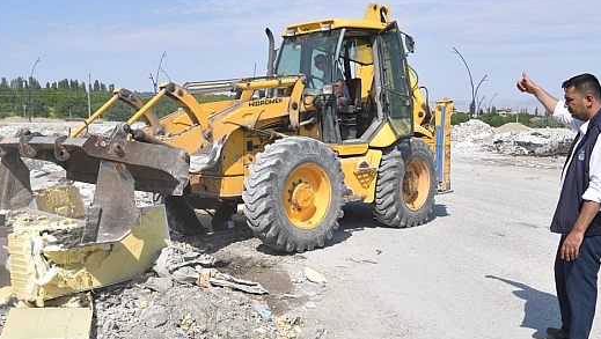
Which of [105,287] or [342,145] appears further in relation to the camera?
[342,145]

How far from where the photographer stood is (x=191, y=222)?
327 inches

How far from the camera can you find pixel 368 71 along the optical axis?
9.11 meters

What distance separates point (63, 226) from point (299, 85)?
3553 mm

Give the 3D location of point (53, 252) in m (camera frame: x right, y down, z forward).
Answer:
(-1.97, 0.66, 5.11)

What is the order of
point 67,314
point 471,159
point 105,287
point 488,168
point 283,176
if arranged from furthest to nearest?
point 471,159 > point 488,168 > point 283,176 > point 105,287 > point 67,314

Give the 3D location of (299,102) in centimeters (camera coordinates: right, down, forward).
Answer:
(-2, -81, 792)

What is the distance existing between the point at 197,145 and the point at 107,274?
6.48 feet

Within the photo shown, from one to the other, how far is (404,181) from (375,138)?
100 centimetres

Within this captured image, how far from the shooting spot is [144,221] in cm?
600

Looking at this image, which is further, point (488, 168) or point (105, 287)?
point (488, 168)

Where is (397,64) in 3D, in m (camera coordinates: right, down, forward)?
(1.37, -1.49, 9.34)

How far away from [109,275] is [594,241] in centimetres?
384

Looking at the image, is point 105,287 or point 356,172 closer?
point 105,287

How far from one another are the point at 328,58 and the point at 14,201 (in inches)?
163

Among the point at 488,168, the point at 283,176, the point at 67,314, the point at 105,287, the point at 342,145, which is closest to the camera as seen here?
the point at 67,314

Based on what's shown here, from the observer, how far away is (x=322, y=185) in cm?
768

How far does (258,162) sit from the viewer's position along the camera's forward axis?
6.98m

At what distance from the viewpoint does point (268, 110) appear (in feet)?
25.1

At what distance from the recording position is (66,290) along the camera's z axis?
523 cm

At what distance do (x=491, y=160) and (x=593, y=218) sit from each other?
1776 cm

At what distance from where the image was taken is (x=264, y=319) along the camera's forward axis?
5.18 m

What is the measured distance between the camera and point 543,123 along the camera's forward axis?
34927 mm
